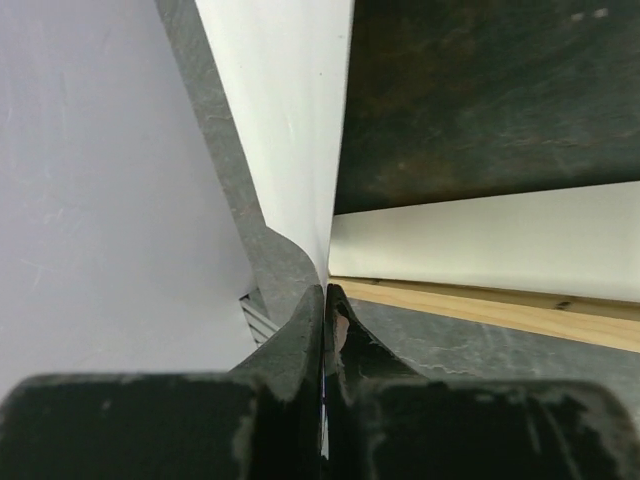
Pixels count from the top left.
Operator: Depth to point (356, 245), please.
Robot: 30.8 centimeters
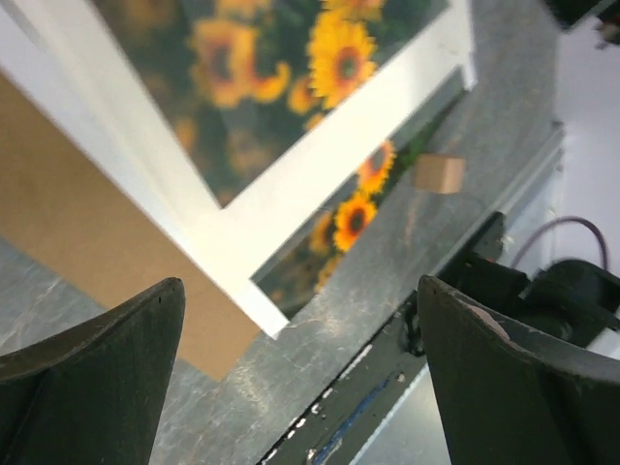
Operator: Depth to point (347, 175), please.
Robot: 30.1 centimeters
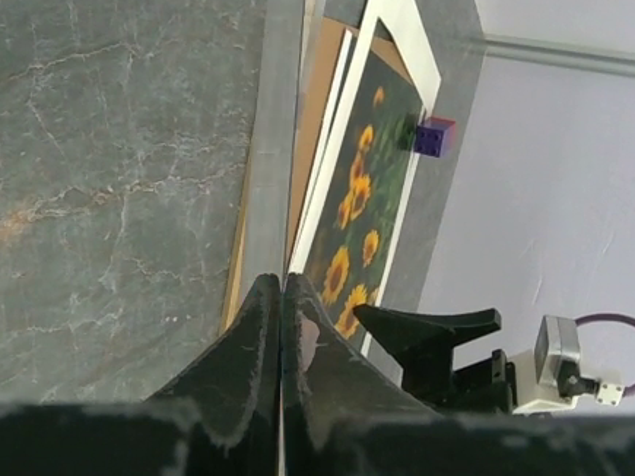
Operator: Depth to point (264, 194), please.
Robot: 40.7 centimeters
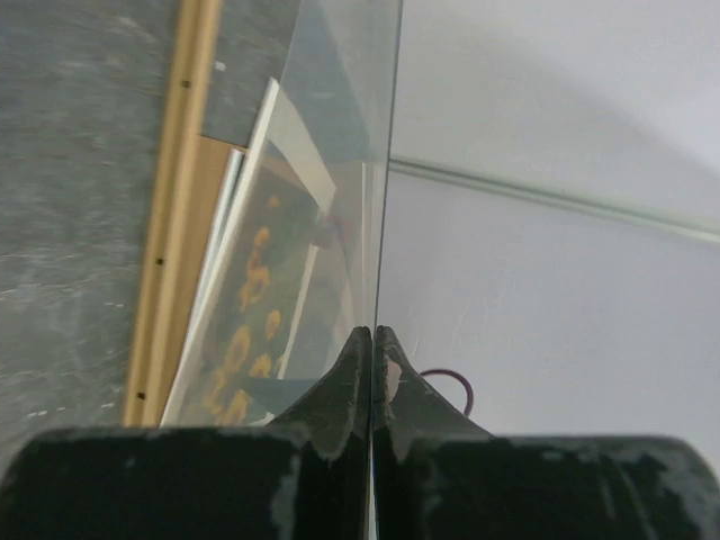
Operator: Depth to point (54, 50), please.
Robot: 24.0 centimeters
